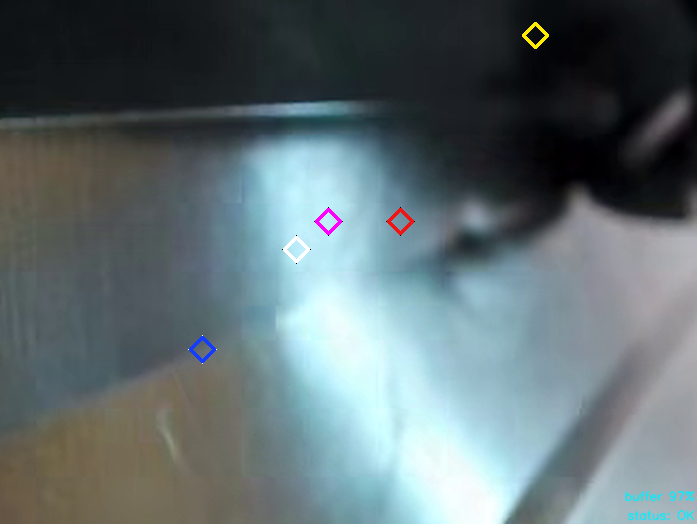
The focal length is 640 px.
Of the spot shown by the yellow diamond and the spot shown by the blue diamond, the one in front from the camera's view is the spot shown by the blue diamond.
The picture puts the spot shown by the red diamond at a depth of 3.4 in.
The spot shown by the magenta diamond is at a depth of 3.0 in.
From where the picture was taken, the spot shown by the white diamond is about 2.9 in away.
